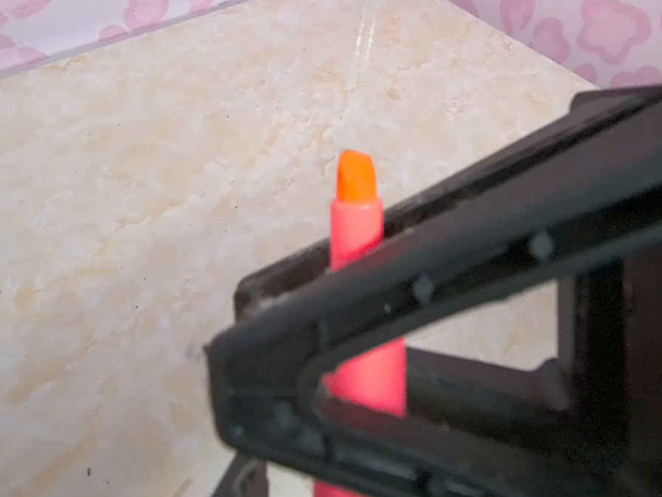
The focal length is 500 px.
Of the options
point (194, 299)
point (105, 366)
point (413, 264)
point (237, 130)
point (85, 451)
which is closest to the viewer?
point (413, 264)

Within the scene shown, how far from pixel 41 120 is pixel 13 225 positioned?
0.12 meters

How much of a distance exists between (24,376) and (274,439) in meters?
0.30

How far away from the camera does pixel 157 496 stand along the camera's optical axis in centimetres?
29.3

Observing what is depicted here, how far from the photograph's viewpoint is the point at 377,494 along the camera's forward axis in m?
0.08

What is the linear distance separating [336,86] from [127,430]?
37.0cm

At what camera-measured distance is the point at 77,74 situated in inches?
19.37

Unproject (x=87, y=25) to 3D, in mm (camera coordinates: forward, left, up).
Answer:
(538, 273, 236)

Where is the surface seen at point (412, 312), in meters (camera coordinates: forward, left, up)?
(0.070, -0.011, -0.008)

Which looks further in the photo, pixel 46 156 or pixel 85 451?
pixel 46 156

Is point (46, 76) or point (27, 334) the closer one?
point (27, 334)

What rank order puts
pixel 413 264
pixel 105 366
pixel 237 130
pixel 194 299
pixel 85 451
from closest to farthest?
pixel 413 264, pixel 85 451, pixel 105 366, pixel 194 299, pixel 237 130

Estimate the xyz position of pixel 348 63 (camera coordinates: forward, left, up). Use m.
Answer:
(0.563, -0.021, 0.205)

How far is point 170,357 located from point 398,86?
0.37 metres

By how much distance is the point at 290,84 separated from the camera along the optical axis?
52.5 centimetres

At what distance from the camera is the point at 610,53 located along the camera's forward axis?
0.63 m

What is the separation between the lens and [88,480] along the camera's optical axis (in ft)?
0.96

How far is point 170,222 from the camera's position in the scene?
1.312 feet

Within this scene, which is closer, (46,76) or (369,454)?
(369,454)

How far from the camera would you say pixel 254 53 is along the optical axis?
0.55 meters

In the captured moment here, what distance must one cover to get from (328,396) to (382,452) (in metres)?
0.01

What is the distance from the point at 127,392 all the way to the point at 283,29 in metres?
0.43

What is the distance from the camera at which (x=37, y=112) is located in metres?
0.45
